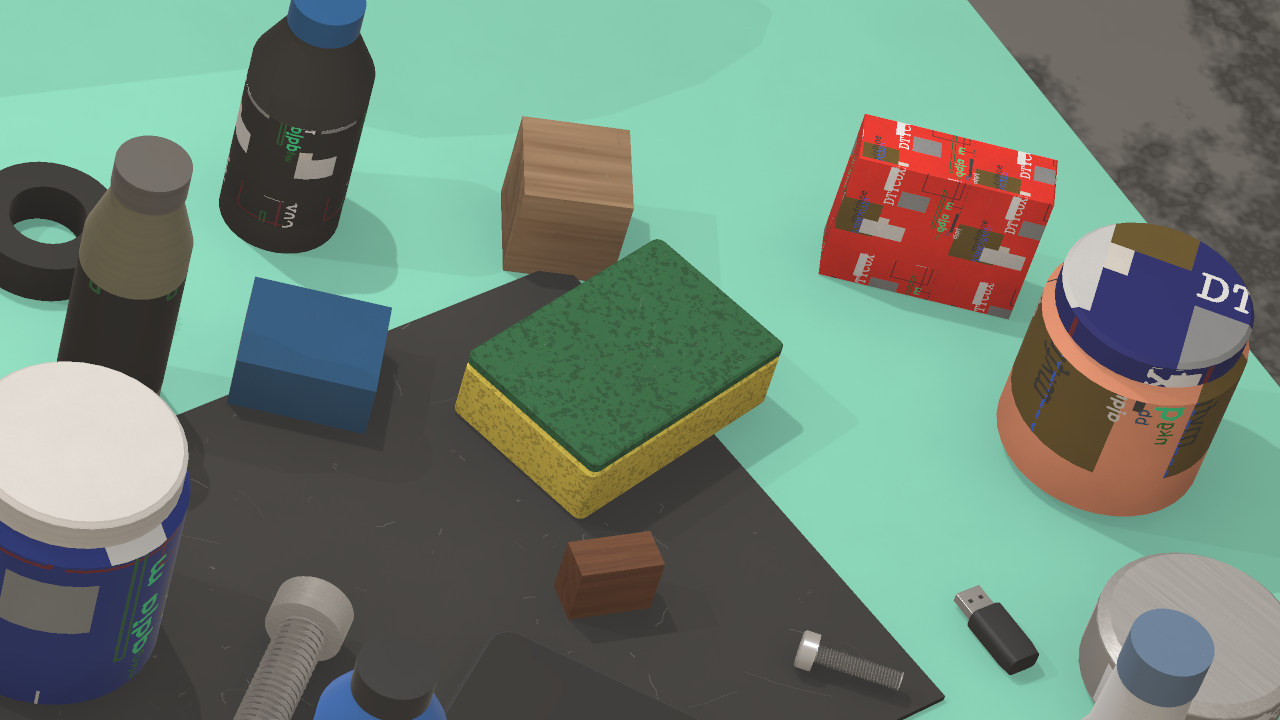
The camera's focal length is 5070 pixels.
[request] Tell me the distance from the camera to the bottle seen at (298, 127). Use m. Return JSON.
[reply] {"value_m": 2.04}
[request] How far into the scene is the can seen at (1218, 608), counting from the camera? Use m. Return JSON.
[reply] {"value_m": 2.03}
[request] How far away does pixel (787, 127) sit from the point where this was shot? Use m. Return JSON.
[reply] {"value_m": 2.22}
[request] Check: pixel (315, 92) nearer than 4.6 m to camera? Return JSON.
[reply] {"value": true}
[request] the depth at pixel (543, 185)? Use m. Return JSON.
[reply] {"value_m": 2.09}
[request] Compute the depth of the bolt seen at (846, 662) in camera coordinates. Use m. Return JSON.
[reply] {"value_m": 2.00}
